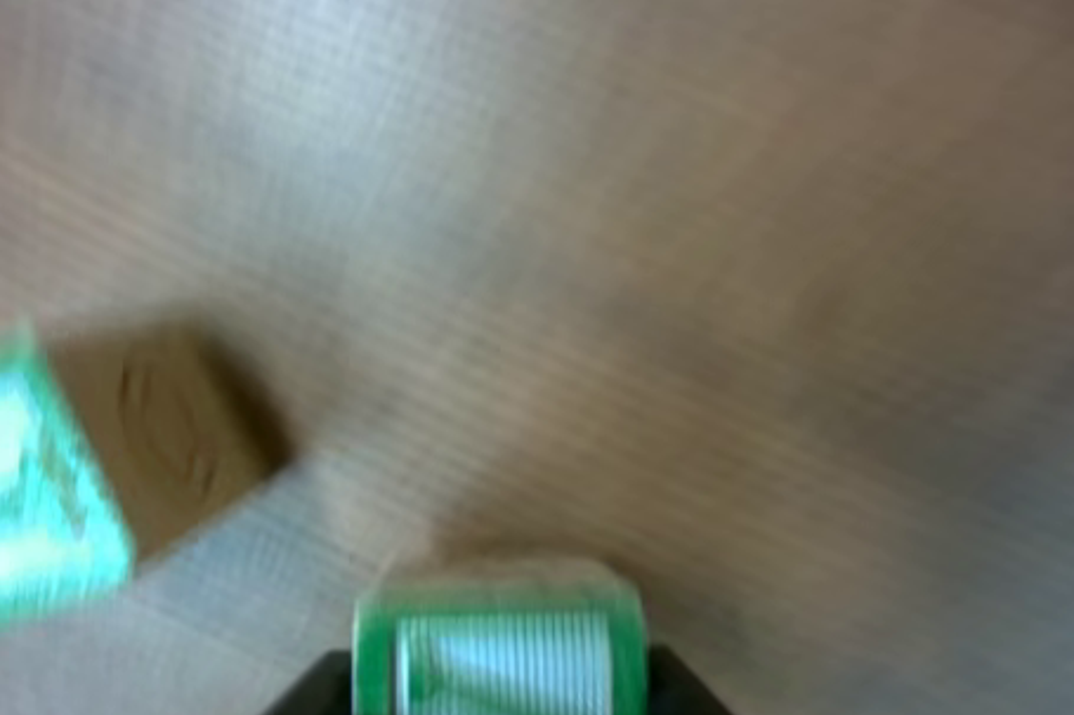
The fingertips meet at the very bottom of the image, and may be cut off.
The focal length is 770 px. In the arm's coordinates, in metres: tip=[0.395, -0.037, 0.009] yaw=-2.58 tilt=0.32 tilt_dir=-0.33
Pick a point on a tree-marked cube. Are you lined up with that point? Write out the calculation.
Tree-marked cube: at (496, 643)
Spot straight below the gripper: (495, 692)
Gap right in the picture ≈ 0.004 m
Gap up in the picture ≈ 0.013 m
Picture right, in the arm's axes = (cos(yaw), sin(yaw)) = (cos(-2.58), sin(-2.58)) = (-0.846, -0.533)
Picture up, in the arm's axes = (-sin(yaw), cos(yaw)) = (0.533, -0.846)
Move = gap right * picture right + gap up * picture up = 0.004 * (-0.846, -0.533) + 0.013 * (0.533, -0.846) = (0.004, -0.013) m
New position = tip + move = (0.395, -0.037) + (0.004, -0.013) = (0.399, -0.050) m
Distance to move = sqrt(0.004^2 + (-0.013)^2) = 0.014 m
Lined up (within 0.02 m)? 0.014 < 0.02, so yes
